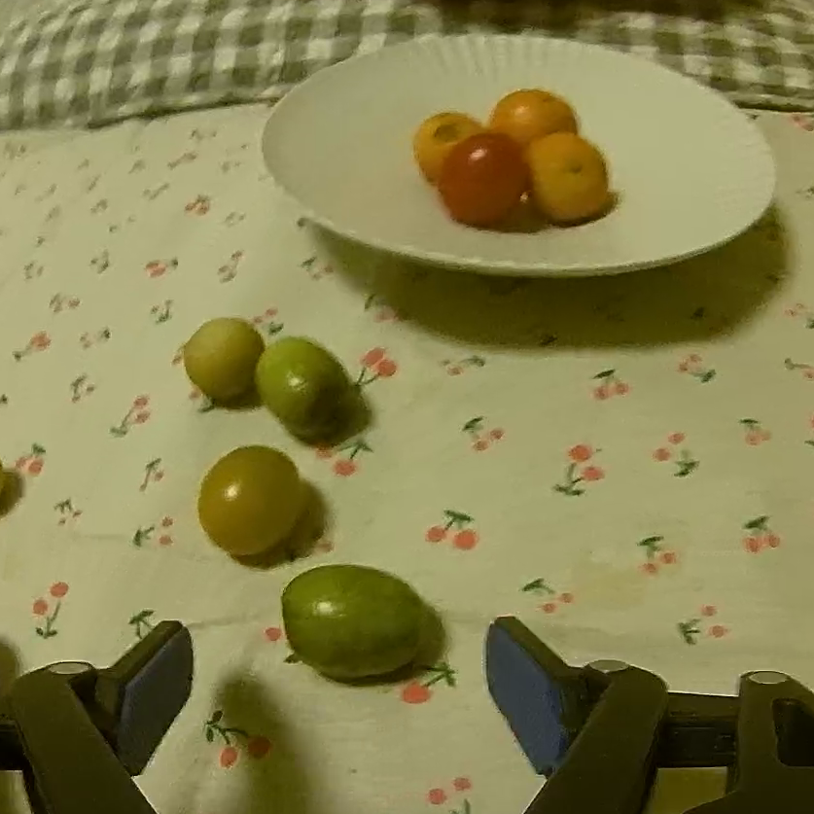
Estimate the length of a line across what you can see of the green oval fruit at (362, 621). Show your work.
Actual size ≈ 2.8 cm
Edge pixels: (362, 566), (362, 685)
Size in pixels = 685 - 566 = 119 px
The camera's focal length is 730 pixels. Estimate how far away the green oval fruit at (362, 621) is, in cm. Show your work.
Distance = focal length · actual size / size in pixels = 730 · 2.8 / 119 = 17.2 cm
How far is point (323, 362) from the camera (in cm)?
21.5
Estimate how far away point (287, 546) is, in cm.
20.0
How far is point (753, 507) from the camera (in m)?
0.180
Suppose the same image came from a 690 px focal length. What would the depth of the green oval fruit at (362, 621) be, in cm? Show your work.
Distance = focal length · actual size / size in pixels = 690 · 2.8 / 119 = 16.2 cm
